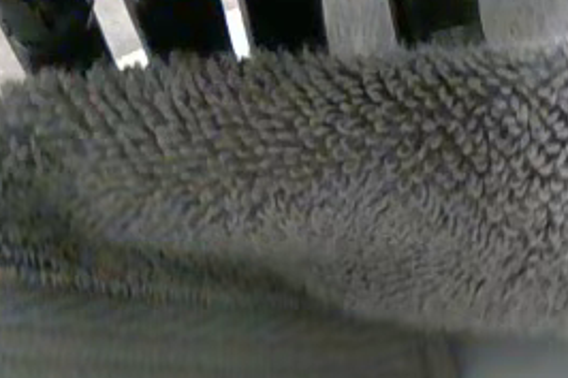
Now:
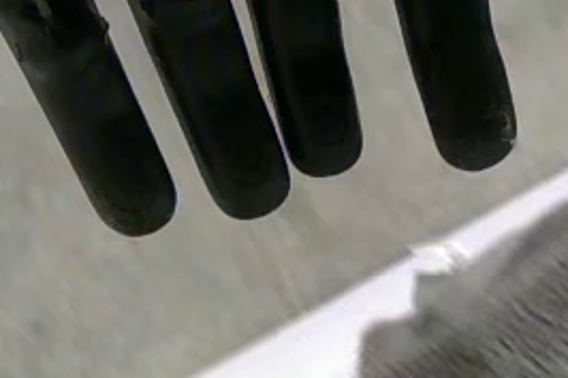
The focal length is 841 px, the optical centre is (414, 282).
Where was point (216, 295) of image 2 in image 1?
out of view
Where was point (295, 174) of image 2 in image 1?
out of view
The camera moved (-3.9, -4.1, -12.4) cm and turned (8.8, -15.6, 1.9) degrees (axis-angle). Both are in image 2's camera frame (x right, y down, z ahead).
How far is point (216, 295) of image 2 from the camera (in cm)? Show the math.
Same point in image 1: out of view, so can't triangulate
Depth ≈ 75.3 cm
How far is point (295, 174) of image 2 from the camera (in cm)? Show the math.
Same point in image 1: out of view, so can't triangulate
Depth ≈ 78.1 cm
